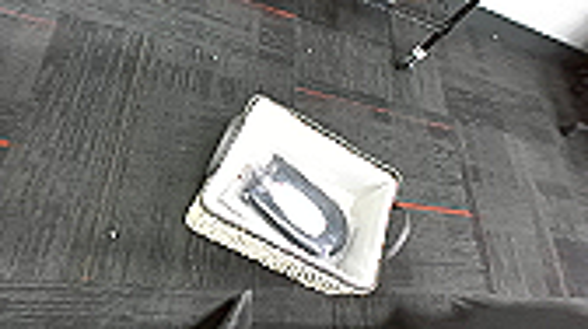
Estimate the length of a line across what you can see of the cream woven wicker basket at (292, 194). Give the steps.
Physical size ≈ 39.1 cm
Edge pixels: (213, 155), (382, 240)
Size in pixels = √((382 - 213)² + (240 - 155)²) = 189 px
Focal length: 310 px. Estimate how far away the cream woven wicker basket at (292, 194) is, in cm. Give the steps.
Depth = focal length × physical size / size in pixels = 310 × 39.1 / 189 = 64.1 cm
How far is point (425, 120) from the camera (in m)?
1.121
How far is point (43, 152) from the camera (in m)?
0.632
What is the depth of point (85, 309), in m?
0.567
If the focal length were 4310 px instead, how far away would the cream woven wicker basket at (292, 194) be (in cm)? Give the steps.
Depth = focal length × physical size / size in pixels = 4310 × 39.1 / 189 = 891.6 cm
